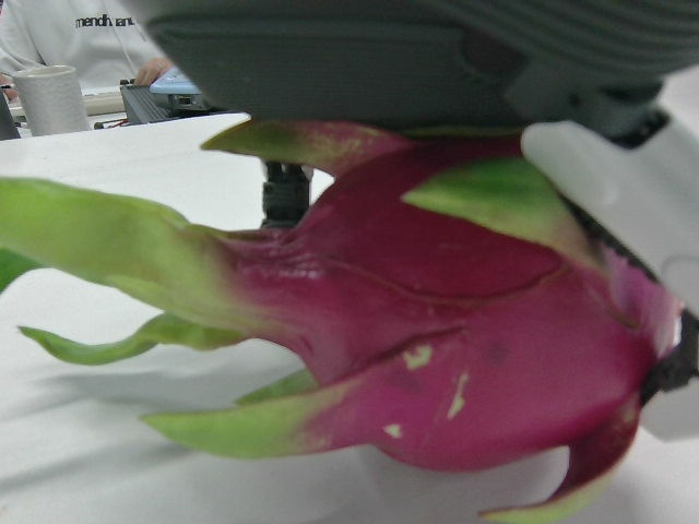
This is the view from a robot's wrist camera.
farther of the dragon fruit at column 459, row 361 and the point at column 71, row 292 = the point at column 71, row 292
the point at column 70, row 441 to the point at column 675, row 47 depth separation = 0.108 metres
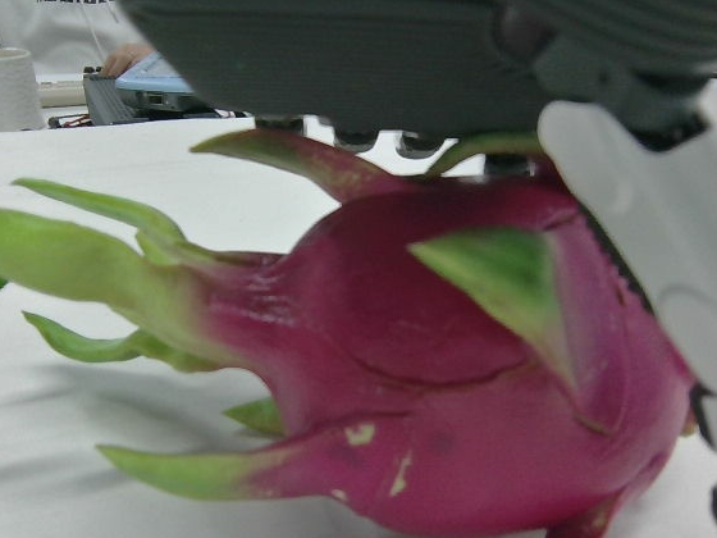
farther of the dragon fruit at column 441, row 365 and the point at column 129, row 416 = the point at column 129, row 416
the point at column 494, row 407 to the point at column 681, row 94 depth separation = 0.050 metres
